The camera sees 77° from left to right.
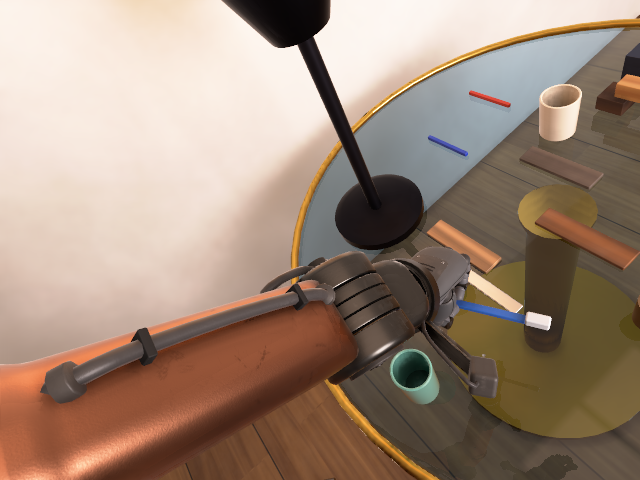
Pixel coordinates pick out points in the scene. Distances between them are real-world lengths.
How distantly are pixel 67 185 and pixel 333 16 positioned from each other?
2.428 ft

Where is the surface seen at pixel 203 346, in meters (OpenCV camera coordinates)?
(-0.048, 0.044, 0.167)

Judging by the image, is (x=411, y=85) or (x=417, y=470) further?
(x=411, y=85)

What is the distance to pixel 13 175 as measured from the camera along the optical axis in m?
0.793

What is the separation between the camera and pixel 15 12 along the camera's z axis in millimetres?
676

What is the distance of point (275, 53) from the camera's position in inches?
38.16

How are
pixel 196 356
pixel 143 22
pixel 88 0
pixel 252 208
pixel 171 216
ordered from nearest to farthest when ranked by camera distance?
pixel 196 356 < pixel 88 0 < pixel 143 22 < pixel 171 216 < pixel 252 208

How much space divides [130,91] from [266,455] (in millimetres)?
1196

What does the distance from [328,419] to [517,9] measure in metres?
1.545

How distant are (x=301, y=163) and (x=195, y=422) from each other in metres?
1.077

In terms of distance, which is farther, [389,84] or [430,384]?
[389,84]

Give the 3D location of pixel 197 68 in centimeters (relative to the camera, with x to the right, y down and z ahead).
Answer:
(-27.0, -37.9, 88.6)

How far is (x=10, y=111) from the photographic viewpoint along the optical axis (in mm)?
739

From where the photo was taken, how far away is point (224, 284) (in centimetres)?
126.0

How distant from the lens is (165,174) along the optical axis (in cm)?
96.8

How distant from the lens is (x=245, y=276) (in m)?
1.294

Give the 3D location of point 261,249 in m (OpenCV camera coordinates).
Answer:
(-0.186, 0.030, 1.273)

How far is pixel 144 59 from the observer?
0.819 m

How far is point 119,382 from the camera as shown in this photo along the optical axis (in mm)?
141

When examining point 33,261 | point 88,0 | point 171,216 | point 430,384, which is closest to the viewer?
point 430,384

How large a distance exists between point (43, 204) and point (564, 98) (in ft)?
3.544

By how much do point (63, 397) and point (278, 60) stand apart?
3.237 ft

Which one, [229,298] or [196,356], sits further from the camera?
[229,298]
